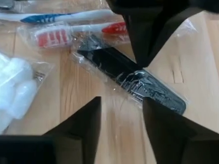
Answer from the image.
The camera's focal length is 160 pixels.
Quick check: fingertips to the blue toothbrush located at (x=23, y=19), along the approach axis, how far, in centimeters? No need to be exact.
About 8 cm.
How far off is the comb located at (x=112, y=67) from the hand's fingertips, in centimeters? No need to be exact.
About 6 cm.
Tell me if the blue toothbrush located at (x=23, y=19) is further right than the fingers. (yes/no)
No.
